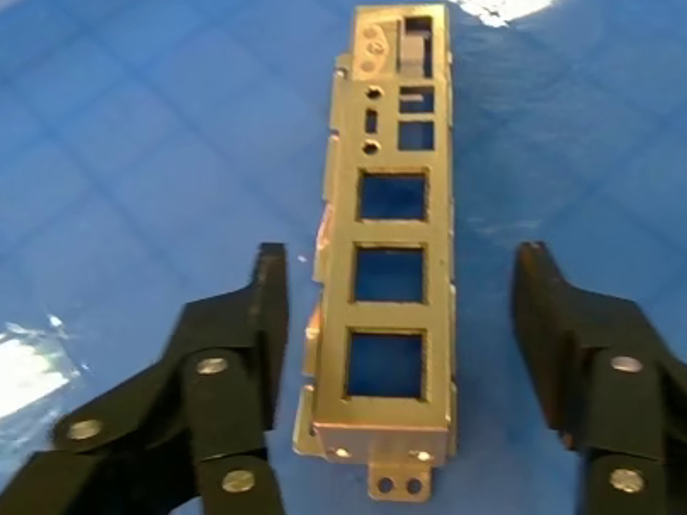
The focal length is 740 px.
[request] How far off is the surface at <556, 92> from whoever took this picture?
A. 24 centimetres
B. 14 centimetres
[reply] A
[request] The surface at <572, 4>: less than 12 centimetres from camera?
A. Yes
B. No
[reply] B
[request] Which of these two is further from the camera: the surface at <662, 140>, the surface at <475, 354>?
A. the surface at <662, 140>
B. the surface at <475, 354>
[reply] A
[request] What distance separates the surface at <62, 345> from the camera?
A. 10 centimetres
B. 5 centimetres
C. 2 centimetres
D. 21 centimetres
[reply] D
